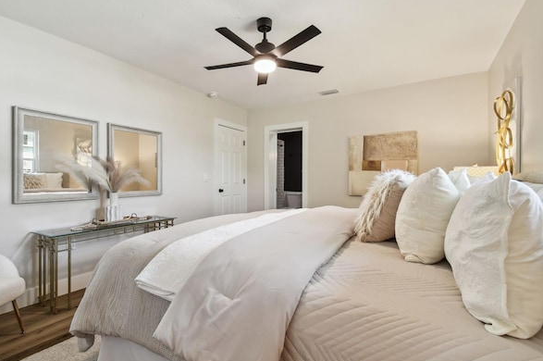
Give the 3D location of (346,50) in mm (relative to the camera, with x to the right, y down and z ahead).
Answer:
(769, -1345, 2742)

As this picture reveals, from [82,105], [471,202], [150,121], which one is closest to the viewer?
[471,202]

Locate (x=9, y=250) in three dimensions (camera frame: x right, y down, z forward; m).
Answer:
(-2.21, 0.59, 2.15)

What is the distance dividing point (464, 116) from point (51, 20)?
4.53m

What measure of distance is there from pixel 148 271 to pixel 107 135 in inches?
90.4

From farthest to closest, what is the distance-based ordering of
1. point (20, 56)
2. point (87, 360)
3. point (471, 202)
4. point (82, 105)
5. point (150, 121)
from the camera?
point (150, 121), point (82, 105), point (20, 56), point (87, 360), point (471, 202)

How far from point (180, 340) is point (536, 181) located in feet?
5.57

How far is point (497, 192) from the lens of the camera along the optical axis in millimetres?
753

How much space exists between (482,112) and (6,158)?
5.00 m

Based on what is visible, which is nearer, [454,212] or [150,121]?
[454,212]

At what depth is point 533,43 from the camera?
1.86m

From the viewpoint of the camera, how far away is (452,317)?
29.4 inches

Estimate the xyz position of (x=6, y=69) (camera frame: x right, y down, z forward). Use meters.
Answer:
(-2.24, -0.93, 2.14)

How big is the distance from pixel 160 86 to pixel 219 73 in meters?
0.82

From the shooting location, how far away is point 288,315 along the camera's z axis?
0.83 m

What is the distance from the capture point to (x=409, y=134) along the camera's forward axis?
3.68m

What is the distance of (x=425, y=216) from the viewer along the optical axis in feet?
3.76

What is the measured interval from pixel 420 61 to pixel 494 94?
88 centimetres

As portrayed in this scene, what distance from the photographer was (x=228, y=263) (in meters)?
1.02

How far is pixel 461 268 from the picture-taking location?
0.83 m

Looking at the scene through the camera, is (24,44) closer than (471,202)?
No

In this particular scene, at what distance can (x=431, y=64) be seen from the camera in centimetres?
309

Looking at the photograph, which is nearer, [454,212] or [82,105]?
[454,212]
